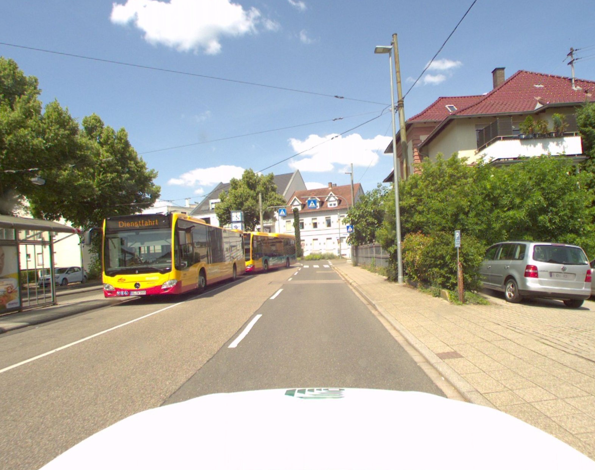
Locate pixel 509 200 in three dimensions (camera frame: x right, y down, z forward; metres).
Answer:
(7.52, -1.21, 12.79)

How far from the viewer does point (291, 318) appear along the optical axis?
8.39 m

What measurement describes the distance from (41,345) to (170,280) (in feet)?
17.3

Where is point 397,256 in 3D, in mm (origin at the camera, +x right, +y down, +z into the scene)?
(3827, 837, 13895)

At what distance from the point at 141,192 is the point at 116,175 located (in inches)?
176

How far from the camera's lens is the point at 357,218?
89.6ft

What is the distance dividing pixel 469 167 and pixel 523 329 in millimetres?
9767

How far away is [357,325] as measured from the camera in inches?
287

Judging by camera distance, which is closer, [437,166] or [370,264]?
[437,166]

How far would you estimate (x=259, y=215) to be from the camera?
4399 cm

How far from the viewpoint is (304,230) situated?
65600mm

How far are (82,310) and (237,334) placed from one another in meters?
6.99

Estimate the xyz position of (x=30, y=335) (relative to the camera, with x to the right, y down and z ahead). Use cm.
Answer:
(-555, 208, 780)

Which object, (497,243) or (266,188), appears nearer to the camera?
(497,243)

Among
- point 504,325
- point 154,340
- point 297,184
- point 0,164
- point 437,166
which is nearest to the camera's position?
point 504,325

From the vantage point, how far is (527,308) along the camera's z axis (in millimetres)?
8184

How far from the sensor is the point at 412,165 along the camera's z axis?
14.3 metres

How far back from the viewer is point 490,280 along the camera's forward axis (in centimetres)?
1056

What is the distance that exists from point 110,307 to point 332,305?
7.29 m

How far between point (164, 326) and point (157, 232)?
4914 mm

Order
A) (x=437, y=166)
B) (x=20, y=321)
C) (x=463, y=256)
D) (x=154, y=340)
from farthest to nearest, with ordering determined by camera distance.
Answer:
(x=437, y=166), (x=20, y=321), (x=463, y=256), (x=154, y=340)

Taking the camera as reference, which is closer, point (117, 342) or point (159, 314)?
point (117, 342)

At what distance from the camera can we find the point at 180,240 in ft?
40.4
